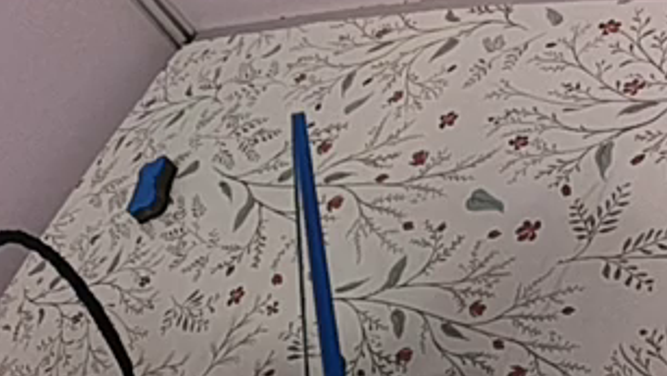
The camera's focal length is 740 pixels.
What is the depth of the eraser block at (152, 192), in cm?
76.1
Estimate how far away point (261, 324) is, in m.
0.537
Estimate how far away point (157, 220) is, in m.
0.704
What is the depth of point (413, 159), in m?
0.555
